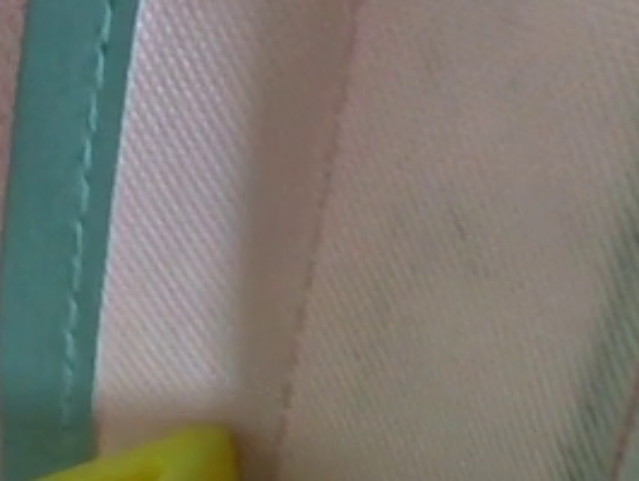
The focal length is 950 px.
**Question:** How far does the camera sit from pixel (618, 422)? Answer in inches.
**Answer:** 3.2 inches

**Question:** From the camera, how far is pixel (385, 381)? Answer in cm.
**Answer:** 9.3 centimetres

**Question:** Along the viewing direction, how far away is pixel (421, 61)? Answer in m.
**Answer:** 0.086 metres

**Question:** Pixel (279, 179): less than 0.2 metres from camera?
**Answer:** yes

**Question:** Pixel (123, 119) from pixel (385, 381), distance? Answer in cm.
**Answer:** 3.6 centimetres

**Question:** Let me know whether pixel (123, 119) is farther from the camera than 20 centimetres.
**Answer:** no

